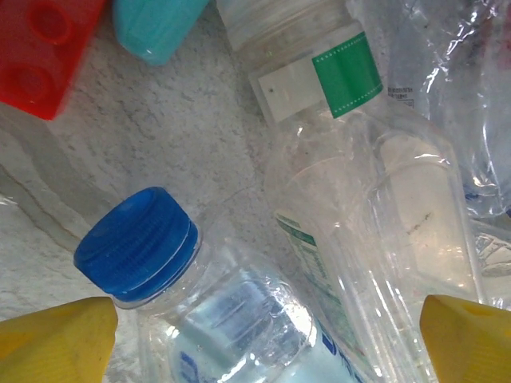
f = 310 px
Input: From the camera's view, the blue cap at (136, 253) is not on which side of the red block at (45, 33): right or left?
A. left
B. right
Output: A.
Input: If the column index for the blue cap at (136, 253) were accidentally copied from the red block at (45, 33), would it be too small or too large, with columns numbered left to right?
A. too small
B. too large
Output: A.
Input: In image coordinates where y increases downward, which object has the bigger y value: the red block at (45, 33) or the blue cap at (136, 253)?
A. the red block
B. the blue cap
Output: B.
